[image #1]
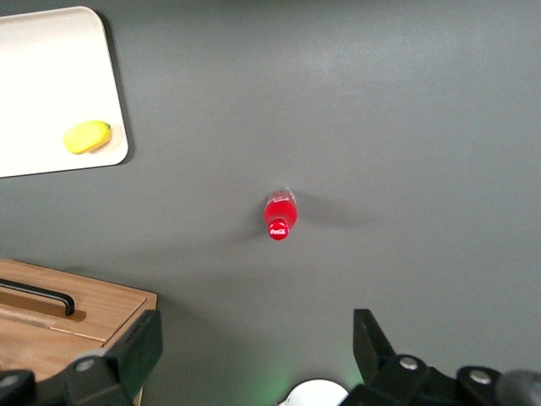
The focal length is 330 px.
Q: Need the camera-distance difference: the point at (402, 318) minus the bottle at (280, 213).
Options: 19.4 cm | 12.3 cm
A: 19.4 cm
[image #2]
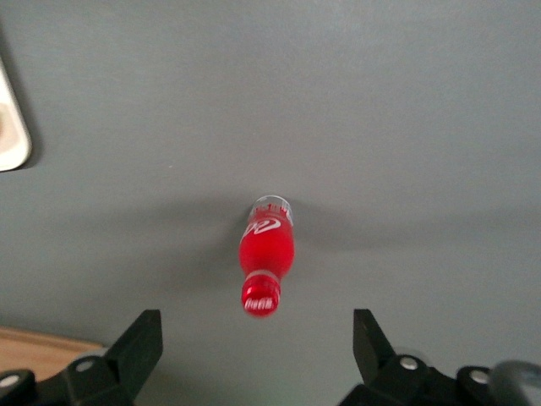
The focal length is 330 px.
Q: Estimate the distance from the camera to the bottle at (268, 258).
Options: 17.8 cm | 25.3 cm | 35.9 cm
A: 25.3 cm
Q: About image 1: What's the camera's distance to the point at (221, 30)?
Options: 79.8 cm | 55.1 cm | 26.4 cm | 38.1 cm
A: 55.1 cm
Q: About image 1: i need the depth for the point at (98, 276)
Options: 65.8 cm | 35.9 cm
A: 65.8 cm
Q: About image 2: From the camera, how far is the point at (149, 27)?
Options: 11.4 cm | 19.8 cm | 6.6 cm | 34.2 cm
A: 34.2 cm
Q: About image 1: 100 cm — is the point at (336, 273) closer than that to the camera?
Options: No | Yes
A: Yes
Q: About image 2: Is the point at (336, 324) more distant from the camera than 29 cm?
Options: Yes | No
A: Yes
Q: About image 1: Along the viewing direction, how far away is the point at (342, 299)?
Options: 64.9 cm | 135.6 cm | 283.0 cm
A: 64.9 cm
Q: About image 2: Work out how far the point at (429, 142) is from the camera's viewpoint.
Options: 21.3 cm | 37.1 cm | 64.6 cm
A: 37.1 cm
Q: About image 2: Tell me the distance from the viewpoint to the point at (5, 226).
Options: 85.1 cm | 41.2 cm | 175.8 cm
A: 41.2 cm
